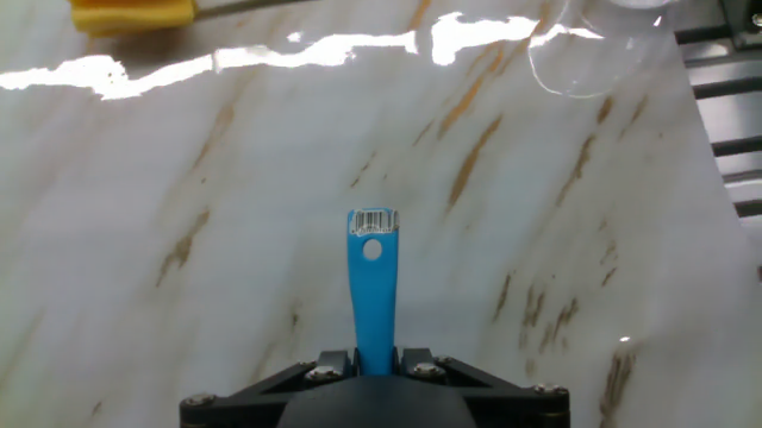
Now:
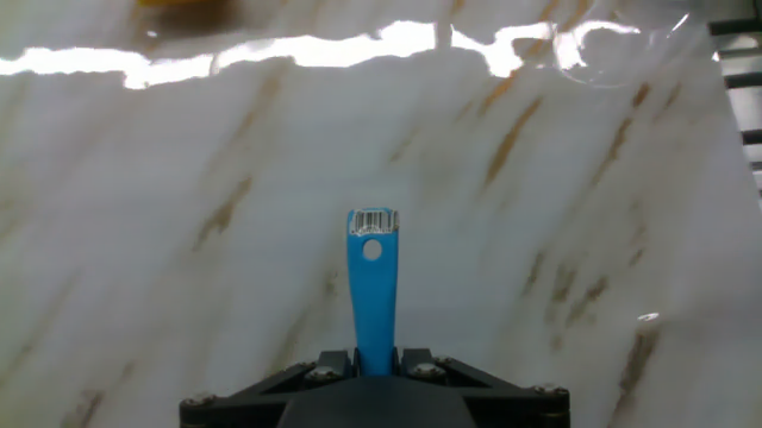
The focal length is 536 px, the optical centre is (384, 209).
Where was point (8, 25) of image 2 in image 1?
out of view
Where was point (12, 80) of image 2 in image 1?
out of view
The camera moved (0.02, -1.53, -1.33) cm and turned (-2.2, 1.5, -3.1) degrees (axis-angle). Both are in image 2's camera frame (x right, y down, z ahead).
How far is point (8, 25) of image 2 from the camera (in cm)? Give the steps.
In image 1: out of view, so can't triangulate
Estimated depth ≈ 36.9 cm
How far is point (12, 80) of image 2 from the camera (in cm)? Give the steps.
In image 1: out of view, so can't triangulate
Estimated depth ≈ 36.0 cm
